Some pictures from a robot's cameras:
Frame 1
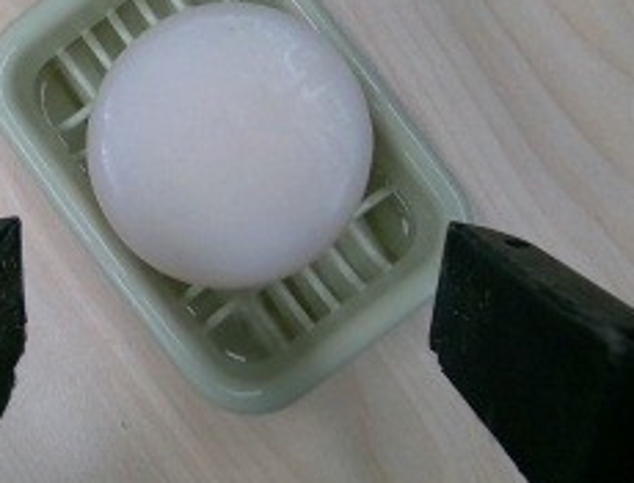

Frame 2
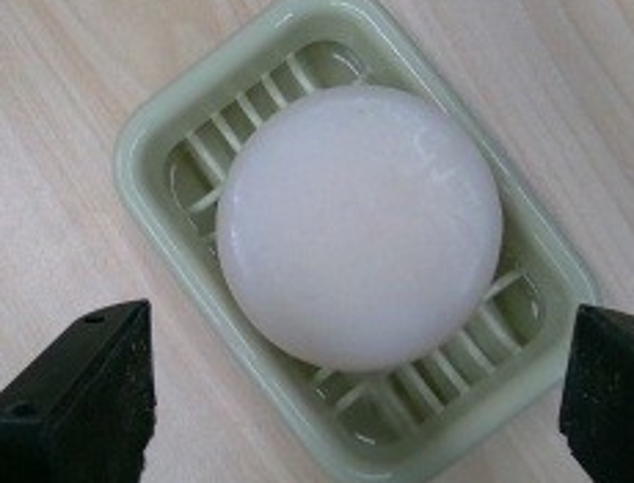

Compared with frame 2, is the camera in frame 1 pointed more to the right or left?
right
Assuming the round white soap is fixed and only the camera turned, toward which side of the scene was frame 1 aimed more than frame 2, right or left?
right
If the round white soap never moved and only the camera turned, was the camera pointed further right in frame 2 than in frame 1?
no
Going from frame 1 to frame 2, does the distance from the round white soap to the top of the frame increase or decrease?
increase
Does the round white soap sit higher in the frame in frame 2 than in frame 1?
no
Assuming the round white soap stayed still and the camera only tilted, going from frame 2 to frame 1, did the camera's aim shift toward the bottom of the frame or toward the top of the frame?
toward the bottom of the frame
